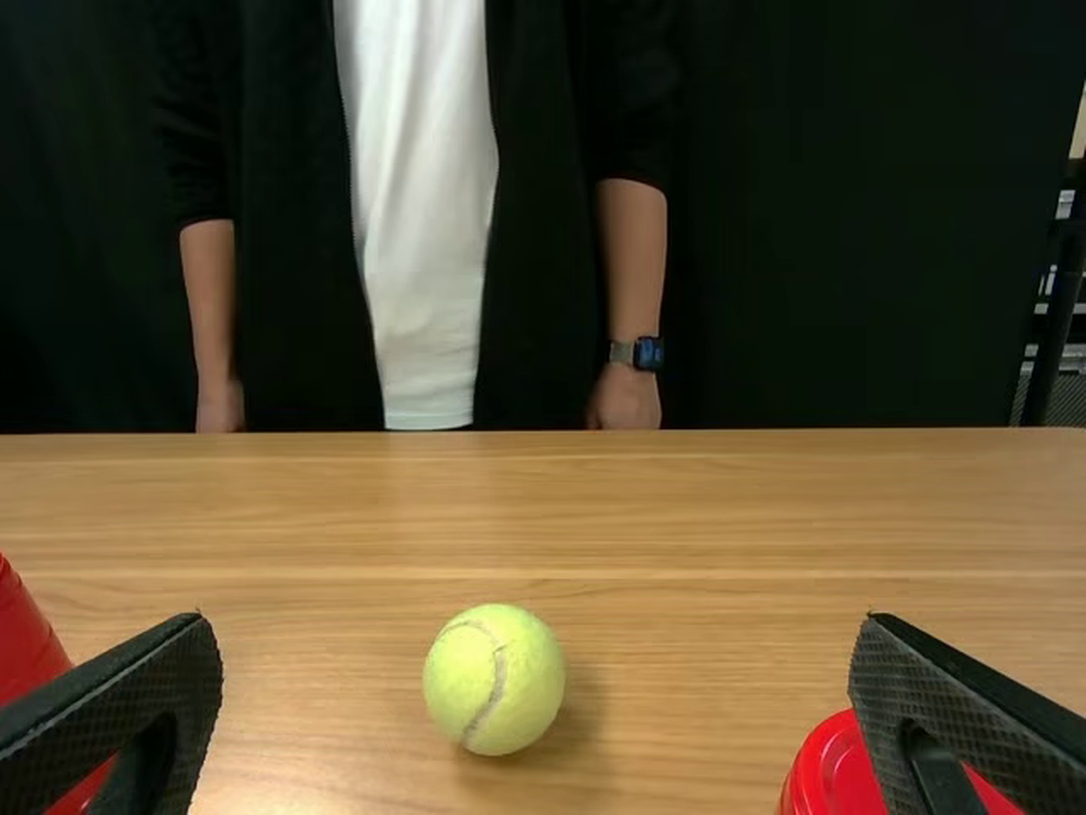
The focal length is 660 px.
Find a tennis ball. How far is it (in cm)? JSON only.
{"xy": [496, 666], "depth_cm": 28.0}
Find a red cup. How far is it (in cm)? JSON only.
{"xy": [31, 652], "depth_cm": 27.0}
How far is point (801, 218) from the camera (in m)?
0.77
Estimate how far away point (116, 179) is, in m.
0.75
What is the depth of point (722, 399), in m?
0.85
